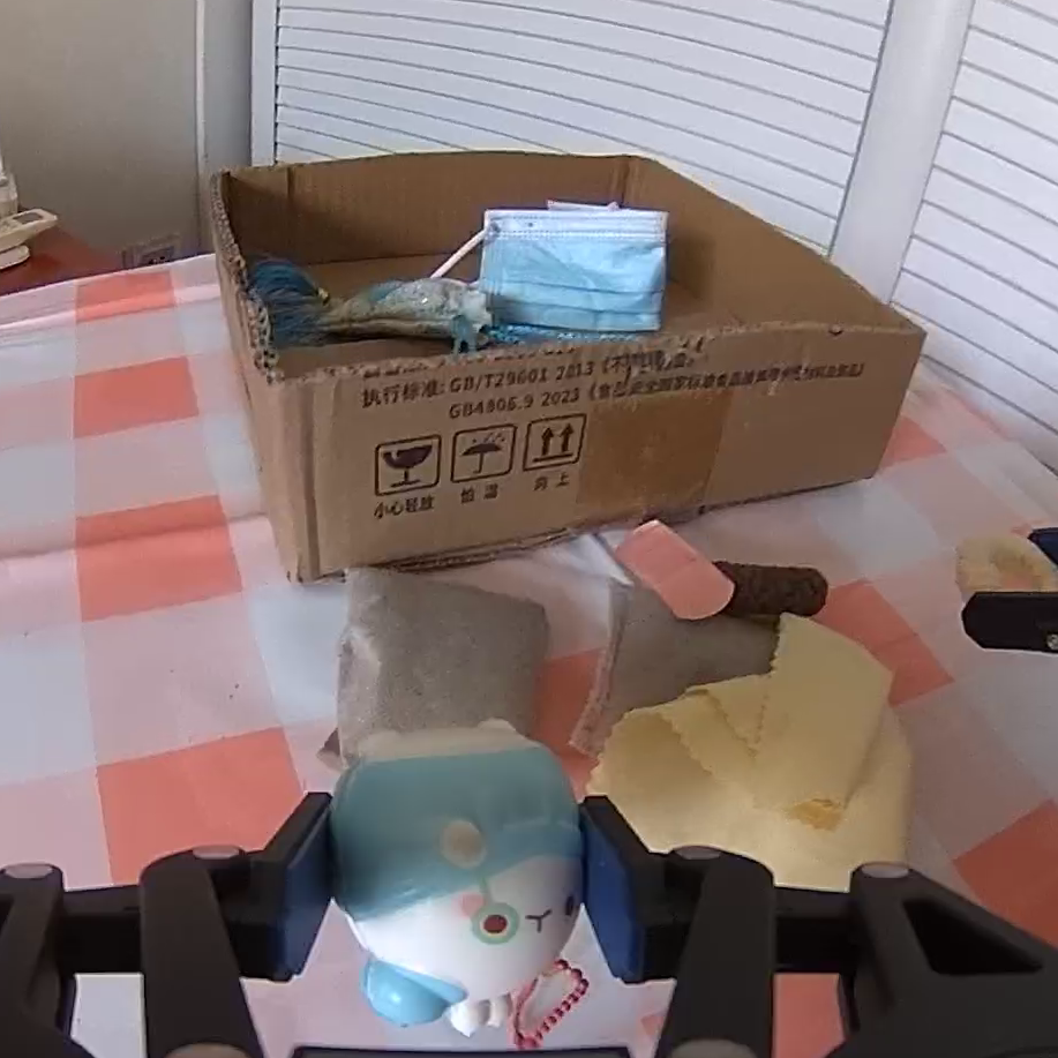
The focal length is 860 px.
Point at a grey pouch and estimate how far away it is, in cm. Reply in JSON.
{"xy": [434, 654], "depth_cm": 23.5}
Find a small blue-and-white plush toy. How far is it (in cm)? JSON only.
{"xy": [454, 832], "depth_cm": 12.7}
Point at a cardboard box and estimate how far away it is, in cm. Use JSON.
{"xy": [396, 451], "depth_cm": 25.1}
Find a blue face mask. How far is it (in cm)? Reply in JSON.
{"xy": [556, 269], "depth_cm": 38.0}
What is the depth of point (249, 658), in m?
0.258
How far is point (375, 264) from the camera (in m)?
0.451
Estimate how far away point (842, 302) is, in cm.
33.4
